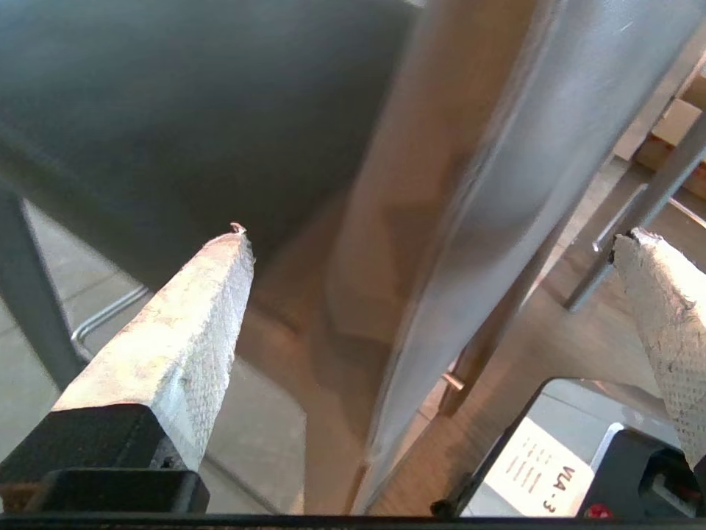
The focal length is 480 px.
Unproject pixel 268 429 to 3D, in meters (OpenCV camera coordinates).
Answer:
(-0.134, 0.267, 0.782)

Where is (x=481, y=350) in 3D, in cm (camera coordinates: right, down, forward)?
(18.3, 12.2, 66.3)

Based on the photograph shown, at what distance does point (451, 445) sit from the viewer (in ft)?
2.64

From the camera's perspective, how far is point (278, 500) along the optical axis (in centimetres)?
70.9

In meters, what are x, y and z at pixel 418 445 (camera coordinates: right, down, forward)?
(0.112, 0.308, 0.799)

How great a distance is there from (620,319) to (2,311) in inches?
49.24

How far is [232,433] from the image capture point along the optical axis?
2.531 ft

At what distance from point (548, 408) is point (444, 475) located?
266mm

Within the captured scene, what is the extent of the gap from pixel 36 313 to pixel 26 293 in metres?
0.04

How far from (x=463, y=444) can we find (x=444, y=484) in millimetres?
81

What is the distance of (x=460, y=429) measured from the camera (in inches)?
32.60

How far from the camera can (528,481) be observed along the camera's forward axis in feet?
1.72

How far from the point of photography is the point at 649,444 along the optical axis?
55.5cm

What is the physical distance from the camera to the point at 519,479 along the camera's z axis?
0.52 metres

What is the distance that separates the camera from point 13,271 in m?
0.50

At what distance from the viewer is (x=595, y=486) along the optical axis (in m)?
0.52
